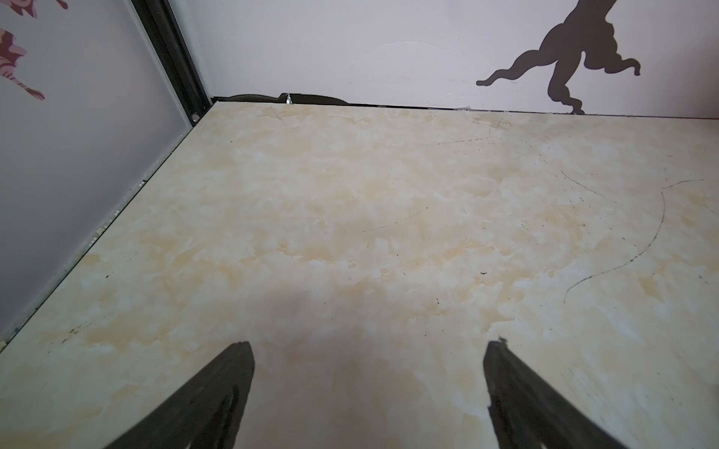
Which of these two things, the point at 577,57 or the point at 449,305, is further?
the point at 577,57

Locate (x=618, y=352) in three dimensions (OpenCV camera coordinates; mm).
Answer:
(172, 87, 169)

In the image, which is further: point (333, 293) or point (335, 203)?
point (335, 203)

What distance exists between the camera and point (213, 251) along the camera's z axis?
0.680 ft

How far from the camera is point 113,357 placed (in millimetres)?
155

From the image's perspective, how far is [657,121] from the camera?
38.8 cm

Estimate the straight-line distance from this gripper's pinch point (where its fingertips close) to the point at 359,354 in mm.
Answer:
75

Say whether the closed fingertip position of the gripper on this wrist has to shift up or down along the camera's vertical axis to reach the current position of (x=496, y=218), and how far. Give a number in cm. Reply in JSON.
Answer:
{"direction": "up", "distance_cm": 4.7}

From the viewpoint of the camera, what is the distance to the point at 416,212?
24.4cm

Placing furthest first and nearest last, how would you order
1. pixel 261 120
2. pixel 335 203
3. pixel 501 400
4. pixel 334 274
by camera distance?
pixel 261 120 → pixel 335 203 → pixel 334 274 → pixel 501 400

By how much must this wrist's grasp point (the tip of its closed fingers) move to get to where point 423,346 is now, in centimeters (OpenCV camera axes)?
(4.1, 3.1, 7.1)

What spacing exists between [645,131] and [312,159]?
18.88 inches

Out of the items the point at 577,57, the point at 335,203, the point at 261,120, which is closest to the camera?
the point at 335,203

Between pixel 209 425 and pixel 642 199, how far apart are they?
0.403 meters

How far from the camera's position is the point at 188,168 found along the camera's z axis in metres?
0.272

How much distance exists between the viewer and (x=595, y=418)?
0.476 ft

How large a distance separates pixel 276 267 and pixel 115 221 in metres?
0.157

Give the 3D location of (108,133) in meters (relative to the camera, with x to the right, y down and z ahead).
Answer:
(-0.290, -0.087, 0.287)

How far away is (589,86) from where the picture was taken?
405 millimetres

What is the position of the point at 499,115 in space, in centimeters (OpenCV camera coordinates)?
(20.7, -14.0, 37.9)

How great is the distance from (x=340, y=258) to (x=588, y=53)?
0.477 m

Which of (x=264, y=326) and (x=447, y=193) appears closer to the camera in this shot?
(x=264, y=326)

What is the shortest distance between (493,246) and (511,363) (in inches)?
6.26

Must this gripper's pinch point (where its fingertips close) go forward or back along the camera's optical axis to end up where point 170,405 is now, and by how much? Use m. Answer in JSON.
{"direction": "back", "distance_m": 0.031}

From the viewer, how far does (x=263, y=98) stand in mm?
420

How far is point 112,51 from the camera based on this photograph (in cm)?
29.0

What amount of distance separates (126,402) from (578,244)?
347 mm
